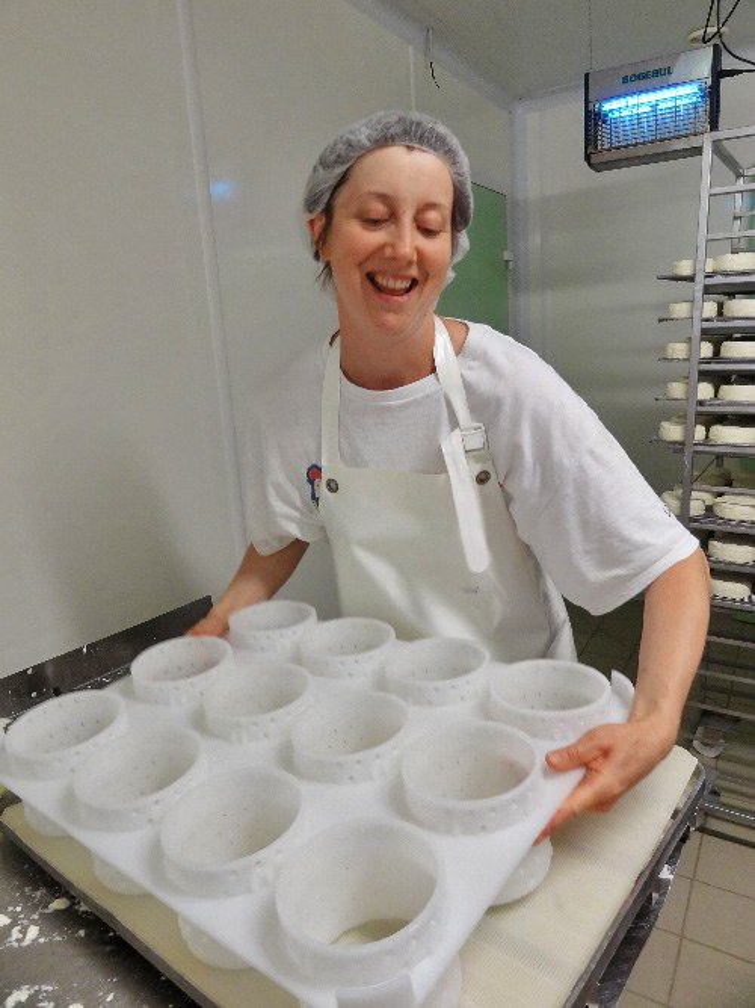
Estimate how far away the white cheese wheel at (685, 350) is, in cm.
231.2
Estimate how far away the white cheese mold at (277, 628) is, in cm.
112.4
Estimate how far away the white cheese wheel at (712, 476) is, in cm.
250.4
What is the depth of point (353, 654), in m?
1.048
